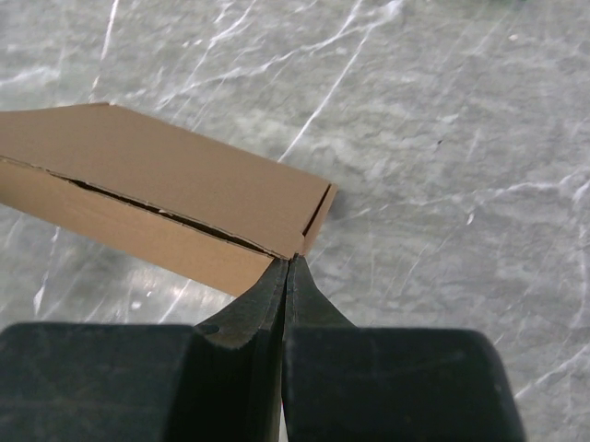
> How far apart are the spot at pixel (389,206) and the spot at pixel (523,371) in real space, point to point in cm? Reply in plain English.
The spot at pixel (523,371) lies at a distance from the spot at pixel (389,206) of about 17.5cm.
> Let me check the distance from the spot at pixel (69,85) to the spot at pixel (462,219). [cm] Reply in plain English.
A string stretched from the spot at pixel (69,85) to the spot at pixel (462,219) would measure 35.4cm.
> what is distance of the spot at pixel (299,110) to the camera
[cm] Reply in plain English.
The spot at pixel (299,110) sits 30.3cm from the camera.
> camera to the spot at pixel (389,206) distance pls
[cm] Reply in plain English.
The spot at pixel (389,206) is at a depth of 30.0cm.
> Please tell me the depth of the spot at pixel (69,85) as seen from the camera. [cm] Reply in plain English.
The distance from the camera to the spot at pixel (69,85) is 31.2cm.
